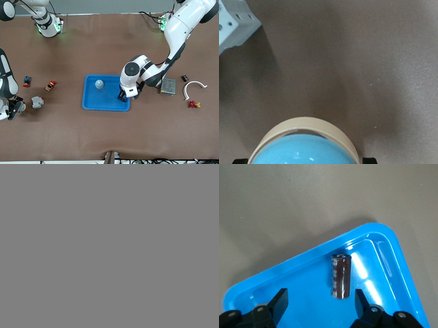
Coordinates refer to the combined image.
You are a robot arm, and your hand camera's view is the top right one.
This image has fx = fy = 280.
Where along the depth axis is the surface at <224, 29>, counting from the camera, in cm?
13.5 centimeters
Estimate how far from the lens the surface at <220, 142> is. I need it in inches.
7.3 inches
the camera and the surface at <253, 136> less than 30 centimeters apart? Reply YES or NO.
YES
